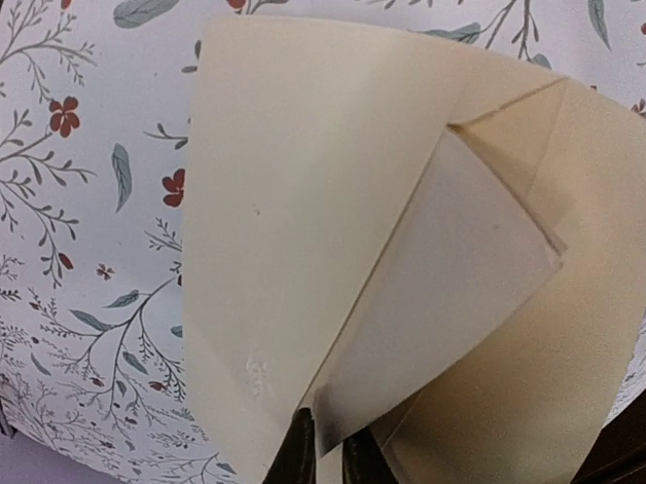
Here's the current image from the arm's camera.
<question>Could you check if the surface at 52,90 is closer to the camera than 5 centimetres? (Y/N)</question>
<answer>N</answer>
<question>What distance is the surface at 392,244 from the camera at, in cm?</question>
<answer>approx. 7.3 centimetres</answer>
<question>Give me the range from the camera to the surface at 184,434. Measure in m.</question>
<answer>approx. 0.249 metres</answer>
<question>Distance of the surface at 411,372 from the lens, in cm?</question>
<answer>approx. 7.1 centimetres</answer>
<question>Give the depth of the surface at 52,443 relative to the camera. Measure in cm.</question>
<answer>approx. 30.8 centimetres</answer>
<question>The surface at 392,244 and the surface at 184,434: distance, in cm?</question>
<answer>approx. 27.2 centimetres</answer>
